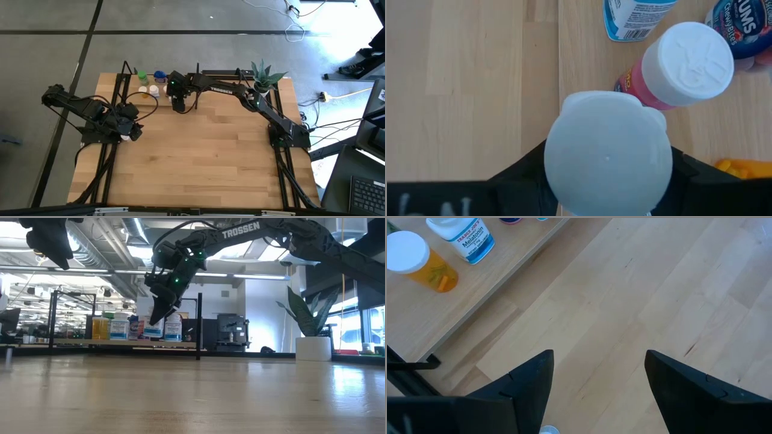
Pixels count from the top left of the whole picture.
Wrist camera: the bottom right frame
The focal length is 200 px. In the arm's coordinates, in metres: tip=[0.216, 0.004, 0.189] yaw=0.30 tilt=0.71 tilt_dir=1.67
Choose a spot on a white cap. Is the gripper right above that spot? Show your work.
White cap: at (417, 262)
Where the gripper would land: (566, 383)
Offset right in the picture ~ -0.161 m
Offset up in the picture ~ 0.106 m
Picture right, in the arm's axes = (cos(yaw), sin(yaw)) = (cos(0.30), sin(0.30)) = (0.955, 0.296)
Picture up, in the arm's axes = (-sin(yaw), cos(yaw)) = (-0.296, 0.955)
Move = offset right * picture right + offset up * picture up = -0.161 * (0.955, 0.296) + 0.106 * (-0.296, 0.955) = (-0.185, 0.054) m
Target = tip + move = (0.216, 0.004) + (-0.185, 0.054) = (0.031, 0.058) m
Distance to move = sqrt((-0.185)**2 + 0.054**2) = 0.193 m
Lined up (within 0.02 m)? 0.193 >= 0.02, so no
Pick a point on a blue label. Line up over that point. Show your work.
Blue label: at (465, 239)
Where the gripper would land: (566, 383)
Offset right in the picture ~ -0.129 m
Offset up in the picture ~ 0.150 m
Picture right, in the arm's axes = (cos(yaw), sin(yaw)) = (cos(0.30), sin(0.30)) = (0.955, 0.296)
Picture up, in the arm's axes = (-sin(yaw), cos(yaw)) = (-0.296, 0.955)
Move = offset right * picture right + offset up * picture up = -0.129 * (0.955, 0.296) + 0.150 * (-0.296, 0.955) = (-0.168, 0.105) m
Target = tip + move = (0.216, 0.004) + (-0.168, 0.105) = (0.048, 0.109) m
Distance to move = sqrt((-0.168)**2 + 0.105**2) = 0.198 m
Lined up before moving (within 0.02 m)? 0.198 >= 0.02, so no
